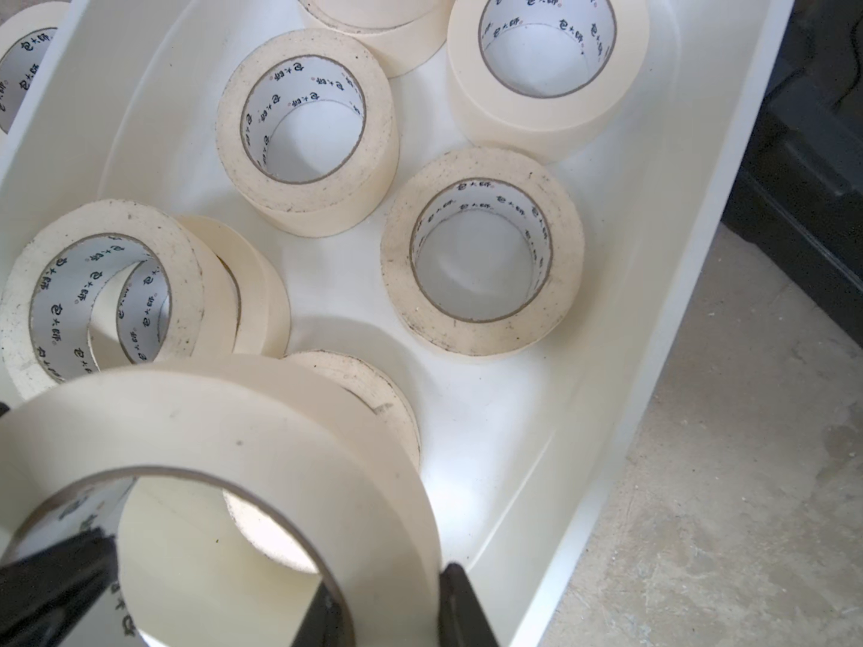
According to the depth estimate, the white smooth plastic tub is 25.1 cm from the camera.
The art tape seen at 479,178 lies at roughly 23.7 cm from the camera.
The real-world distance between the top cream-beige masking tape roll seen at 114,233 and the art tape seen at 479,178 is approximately 20.4 cm.
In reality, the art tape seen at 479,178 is 11.4 cm wide.
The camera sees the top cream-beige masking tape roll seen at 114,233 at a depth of 21.6 cm.
